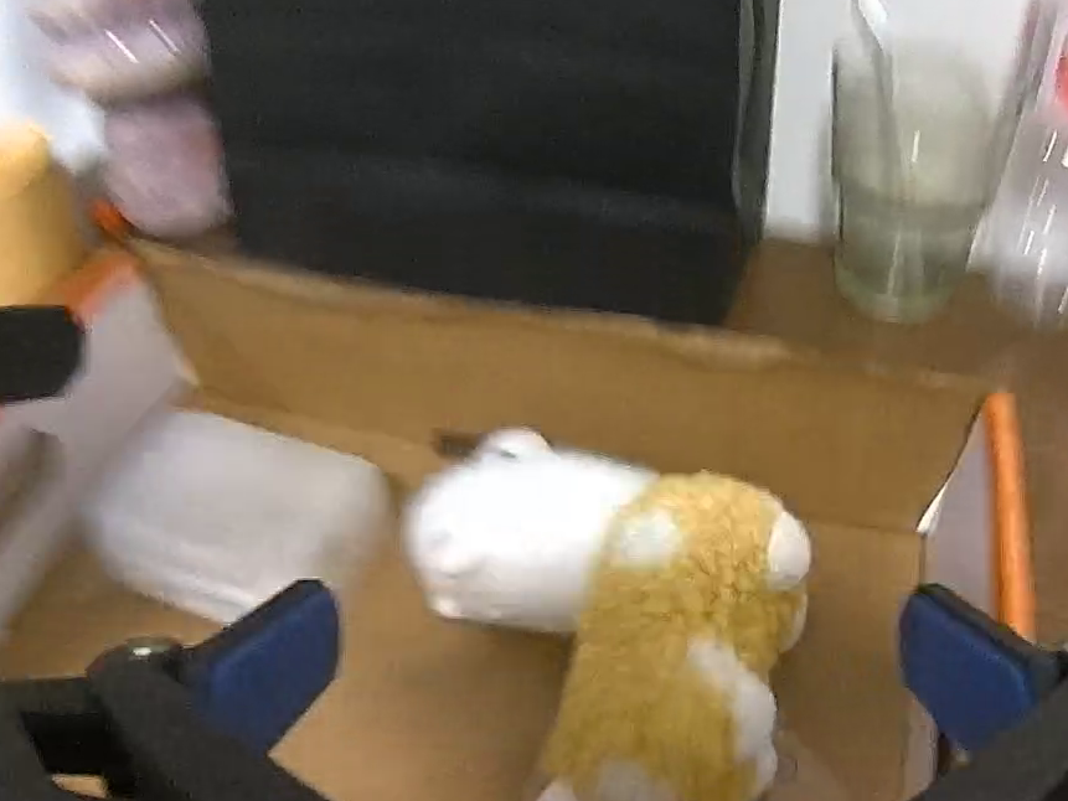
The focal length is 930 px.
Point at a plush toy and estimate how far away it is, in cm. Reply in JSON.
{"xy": [658, 742], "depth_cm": 21.1}
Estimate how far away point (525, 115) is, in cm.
36.5
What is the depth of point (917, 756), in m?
0.246
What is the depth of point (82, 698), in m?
0.075
